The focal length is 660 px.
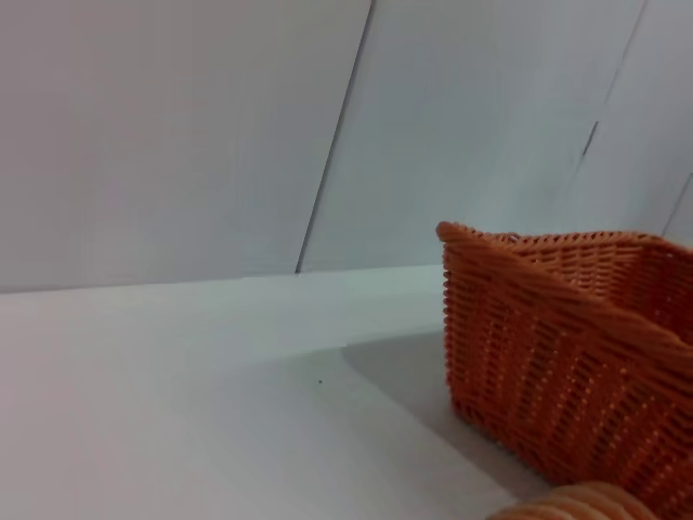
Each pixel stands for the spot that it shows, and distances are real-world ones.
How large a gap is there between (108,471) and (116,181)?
18.4cm

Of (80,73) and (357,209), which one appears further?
(357,209)

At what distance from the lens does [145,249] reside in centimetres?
43.7

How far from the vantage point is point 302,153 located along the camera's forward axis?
1.565 feet

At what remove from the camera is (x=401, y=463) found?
1.143ft

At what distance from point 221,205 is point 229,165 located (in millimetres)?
29

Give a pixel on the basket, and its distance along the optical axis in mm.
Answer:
(570, 348), 317 mm

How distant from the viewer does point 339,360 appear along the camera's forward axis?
0.43 meters

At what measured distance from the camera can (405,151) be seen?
54.1 centimetres

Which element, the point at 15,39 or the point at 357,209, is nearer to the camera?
the point at 15,39

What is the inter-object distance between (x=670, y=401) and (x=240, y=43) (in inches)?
11.98

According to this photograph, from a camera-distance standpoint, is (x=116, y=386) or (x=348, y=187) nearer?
(x=116, y=386)

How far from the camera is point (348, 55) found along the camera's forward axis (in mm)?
460

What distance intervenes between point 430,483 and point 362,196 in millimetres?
260

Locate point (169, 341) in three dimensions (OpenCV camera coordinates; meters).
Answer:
(-0.101, 0.047, 0.395)

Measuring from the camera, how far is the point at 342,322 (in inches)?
19.18

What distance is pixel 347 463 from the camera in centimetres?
33.5

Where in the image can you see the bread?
(580,504)

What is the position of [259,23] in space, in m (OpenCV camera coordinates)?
(-0.049, -0.147, 0.406)
